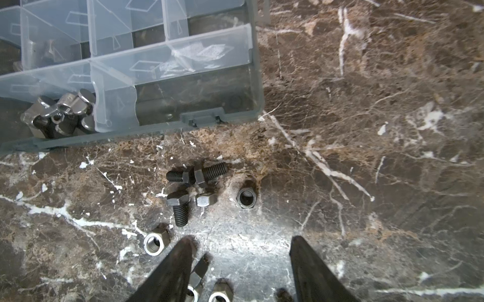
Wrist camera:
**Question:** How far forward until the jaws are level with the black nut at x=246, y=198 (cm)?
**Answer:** About 8.3 cm along the axis.

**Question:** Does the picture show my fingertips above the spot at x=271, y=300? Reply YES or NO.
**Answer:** YES.

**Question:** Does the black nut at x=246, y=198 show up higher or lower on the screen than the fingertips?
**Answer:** In the photo, the black nut at x=246, y=198 appears higher than the fingertips.

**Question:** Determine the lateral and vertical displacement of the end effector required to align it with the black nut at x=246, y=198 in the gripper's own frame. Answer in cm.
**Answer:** Go 0.5 cm to the right and 4.0 cm down.

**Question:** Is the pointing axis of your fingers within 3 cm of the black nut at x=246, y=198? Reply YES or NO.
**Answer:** NO.

